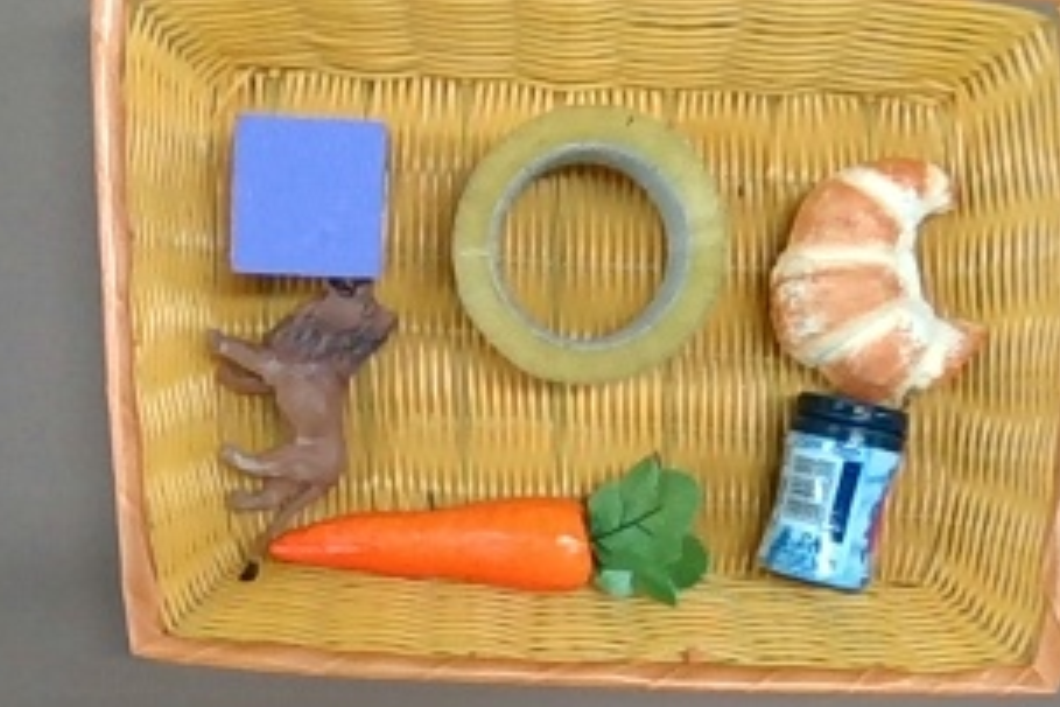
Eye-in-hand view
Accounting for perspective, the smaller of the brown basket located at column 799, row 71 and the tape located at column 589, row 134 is the tape.
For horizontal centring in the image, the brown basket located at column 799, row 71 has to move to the left.
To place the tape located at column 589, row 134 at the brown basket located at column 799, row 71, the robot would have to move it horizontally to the right in the image.
